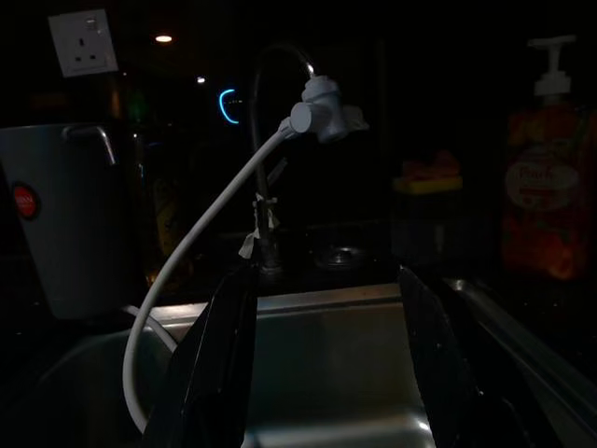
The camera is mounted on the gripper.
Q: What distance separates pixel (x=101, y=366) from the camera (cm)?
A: 48.0cm.
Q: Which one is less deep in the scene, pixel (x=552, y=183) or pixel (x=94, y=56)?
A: Pixel (x=552, y=183).
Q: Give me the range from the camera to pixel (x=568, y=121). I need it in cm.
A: 40.9cm.
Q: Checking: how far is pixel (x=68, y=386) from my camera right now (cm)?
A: 44.7cm.
